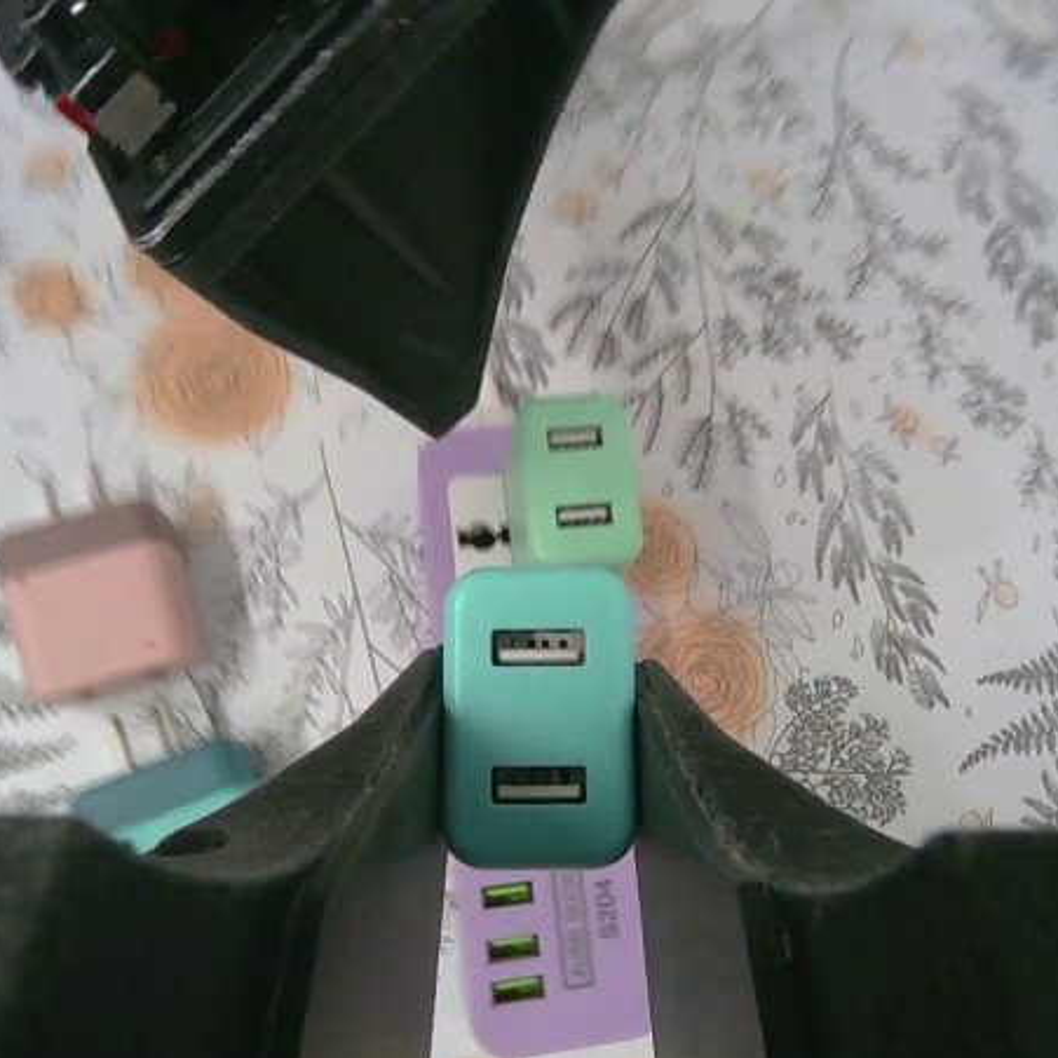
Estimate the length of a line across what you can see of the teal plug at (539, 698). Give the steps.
Actual span ≈ 3.9 cm
Edge pixels: (539, 568), (539, 866)
Span in pixels = 866 − 568 = 298 px
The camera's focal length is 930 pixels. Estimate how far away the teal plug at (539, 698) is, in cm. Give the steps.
Depth = focal length × actual span / span in pixels = 930 × 3.9 / 298 = 12.2 cm
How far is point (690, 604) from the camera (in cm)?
28.0
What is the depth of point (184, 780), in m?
0.225
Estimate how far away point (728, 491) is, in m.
0.291
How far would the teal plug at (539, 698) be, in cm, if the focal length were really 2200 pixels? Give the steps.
Depth = focal length × actual span / span in pixels = 2200 × 3.9 / 298 = 28.8 cm
